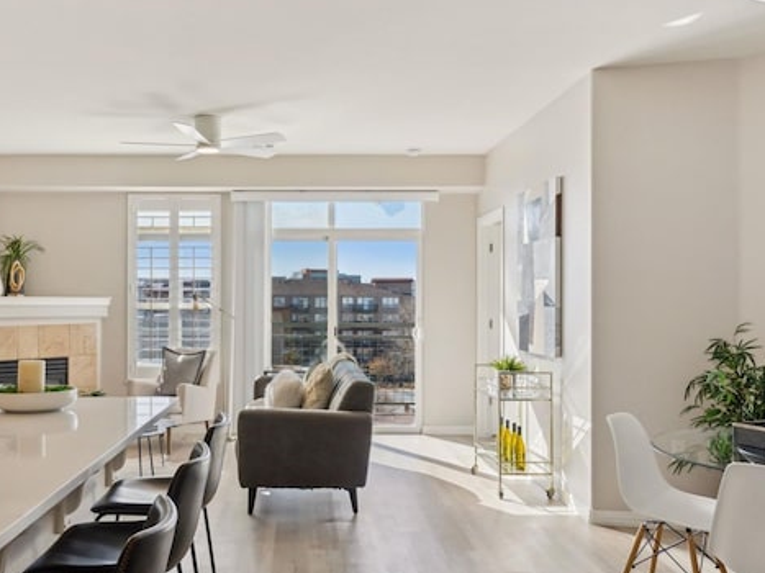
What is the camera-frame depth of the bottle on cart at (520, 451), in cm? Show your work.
Opposite edges: (518, 425), (521, 471)
True size parallel to the image plane ≈ 33.5 cm
Size in pixels = √((521 - 518)² + (471 - 425)²) = 46 px
Focal length ≈ 720 px
Depth = focal length · true size / size in pixels = 720 · 33.5 / 46 = 524.3 cm
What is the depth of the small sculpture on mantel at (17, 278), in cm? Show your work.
Opposite edges: (17, 260), (15, 295)
True size parallel to the image plane ≈ 34.0 cm
Size in pixels = √((17 - 15)² + (295 - 260)²) = 35 px
Depth = focal length · true size / size in pixels = 720 · 34.0 / 35 = 699.4 cm
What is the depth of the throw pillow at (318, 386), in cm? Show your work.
Opposite edges: (322, 363), (316, 409)
True size parallel to the image plane ≈ 31.1 cm
Size in pixels = √((322 - 316)² + (409 - 363)²) = 46 px
Depth = focal length · true size / size in pixels = 720 · 31.1 / 46 = 486.8 cm
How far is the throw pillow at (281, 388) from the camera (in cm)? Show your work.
Opposite edges: (264, 390), (304, 390)
True size parallel to the image plane ≈ 26.5 cm
Size in pixels = 304 - 264 = 40 px
Depth = focal length · true size / size in pixels = 720 · 26.5 / 40 = 477.0 cm
